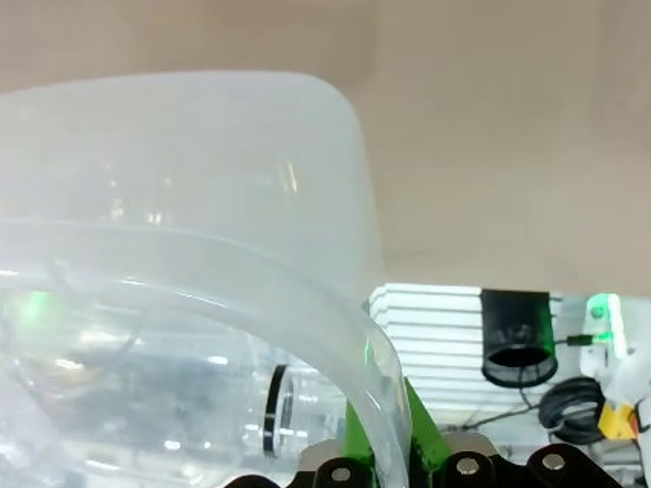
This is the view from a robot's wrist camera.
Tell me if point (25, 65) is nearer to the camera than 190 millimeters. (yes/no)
no
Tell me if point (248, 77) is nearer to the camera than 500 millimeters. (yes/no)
yes
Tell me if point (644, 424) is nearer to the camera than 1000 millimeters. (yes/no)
yes
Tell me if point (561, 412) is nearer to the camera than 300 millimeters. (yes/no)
no
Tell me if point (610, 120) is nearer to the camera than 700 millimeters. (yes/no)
yes
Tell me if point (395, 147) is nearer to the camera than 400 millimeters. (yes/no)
yes
